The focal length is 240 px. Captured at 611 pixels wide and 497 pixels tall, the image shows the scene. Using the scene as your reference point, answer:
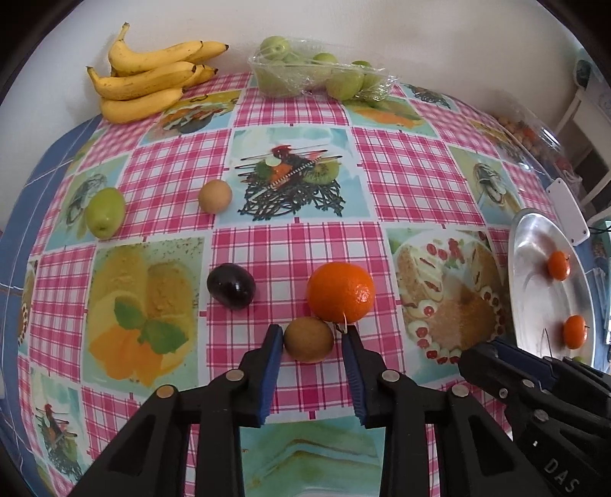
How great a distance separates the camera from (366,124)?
0.707 feet

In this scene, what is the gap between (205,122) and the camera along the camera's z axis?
20.4cm

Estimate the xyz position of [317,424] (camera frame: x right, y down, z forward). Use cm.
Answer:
(0.4, 8.9, 11.3)

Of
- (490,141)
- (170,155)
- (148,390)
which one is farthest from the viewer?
(490,141)

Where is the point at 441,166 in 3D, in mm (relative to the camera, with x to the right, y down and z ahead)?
(139, -109, 203)

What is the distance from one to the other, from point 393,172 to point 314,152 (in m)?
0.07

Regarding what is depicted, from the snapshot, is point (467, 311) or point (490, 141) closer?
point (467, 311)

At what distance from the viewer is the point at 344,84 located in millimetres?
209

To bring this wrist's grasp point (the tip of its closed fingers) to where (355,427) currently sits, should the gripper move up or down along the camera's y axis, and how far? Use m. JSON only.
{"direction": "down", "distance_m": 0.058}

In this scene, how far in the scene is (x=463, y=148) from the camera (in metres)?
0.23

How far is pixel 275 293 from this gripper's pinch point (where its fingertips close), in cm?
3.1

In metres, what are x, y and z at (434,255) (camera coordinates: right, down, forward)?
(0.095, -0.010, 0.160)

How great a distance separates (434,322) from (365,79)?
261 millimetres

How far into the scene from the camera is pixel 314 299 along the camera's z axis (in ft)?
0.40

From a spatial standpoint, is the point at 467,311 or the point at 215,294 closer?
the point at 215,294

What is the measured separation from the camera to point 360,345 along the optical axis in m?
0.10

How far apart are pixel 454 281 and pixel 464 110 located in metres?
0.37

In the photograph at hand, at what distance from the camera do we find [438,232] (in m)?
0.17

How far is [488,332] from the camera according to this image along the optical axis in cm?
13.9

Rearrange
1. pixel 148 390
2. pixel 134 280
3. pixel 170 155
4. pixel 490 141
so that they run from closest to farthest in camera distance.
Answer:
pixel 148 390
pixel 134 280
pixel 170 155
pixel 490 141

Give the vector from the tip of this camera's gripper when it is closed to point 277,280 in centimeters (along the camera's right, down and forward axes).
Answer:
(-2.0, -2.8, 1.5)

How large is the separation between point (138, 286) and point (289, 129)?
0.19 meters

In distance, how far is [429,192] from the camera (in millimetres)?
187

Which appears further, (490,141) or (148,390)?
(490,141)

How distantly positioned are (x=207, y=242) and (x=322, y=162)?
11.6cm

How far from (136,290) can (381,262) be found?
0.18 meters

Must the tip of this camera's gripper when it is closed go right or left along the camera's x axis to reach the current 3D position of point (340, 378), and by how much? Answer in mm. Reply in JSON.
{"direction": "right", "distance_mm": 18}
